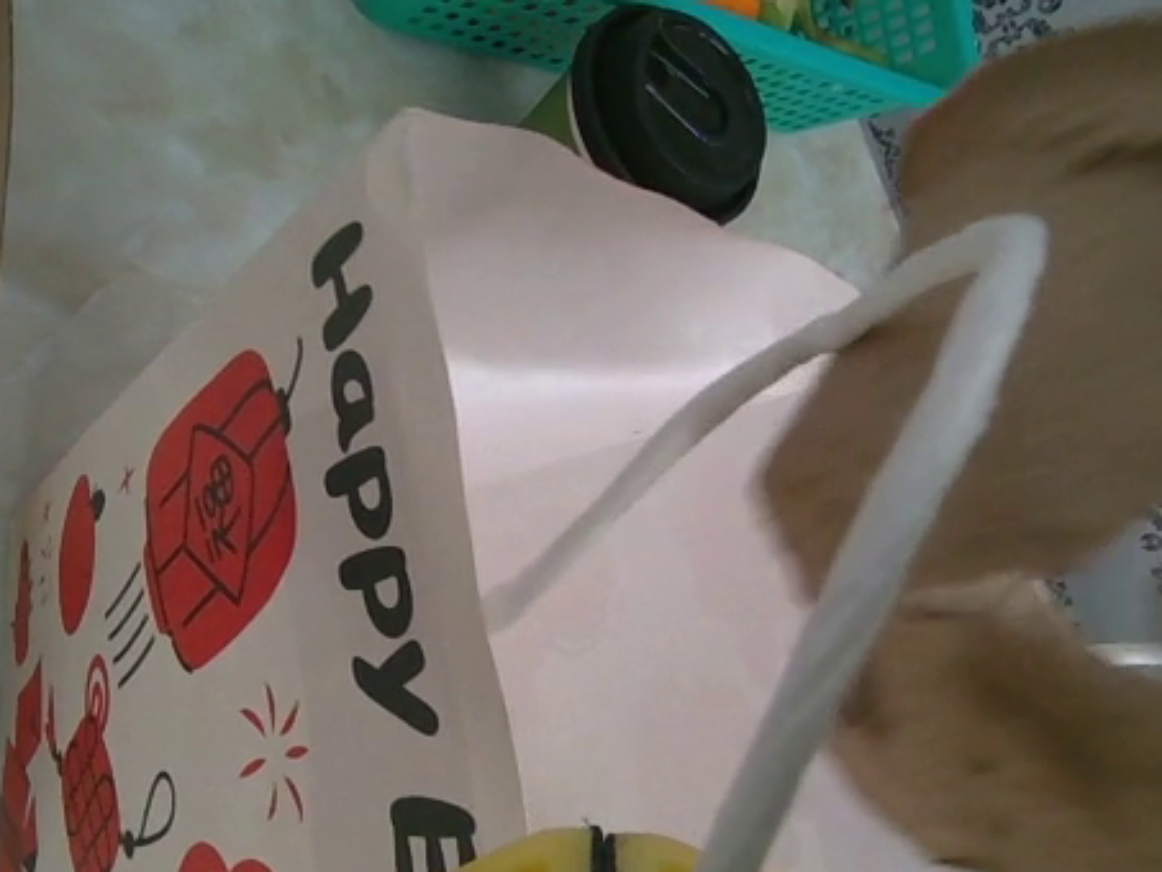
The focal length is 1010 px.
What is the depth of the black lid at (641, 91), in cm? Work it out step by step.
Real size ~ 8.0 cm
Opposite edges: (573, 61), (765, 147)
Size in pixels = sqrt((765 - 573)**2 + (147 - 61)**2) = 210 px
Depth = focal length * real size / size in pixels = 1010 * 8.0 / 210 = 38.5 cm
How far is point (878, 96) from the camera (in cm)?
52.2
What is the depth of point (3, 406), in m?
0.330
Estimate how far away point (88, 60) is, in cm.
36.5
